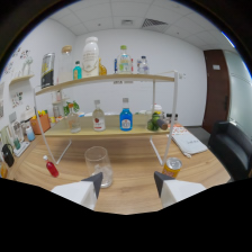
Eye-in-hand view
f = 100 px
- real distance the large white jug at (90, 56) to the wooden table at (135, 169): 16 inches
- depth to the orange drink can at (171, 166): 9 inches
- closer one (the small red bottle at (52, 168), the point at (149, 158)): the small red bottle at (52, 168)
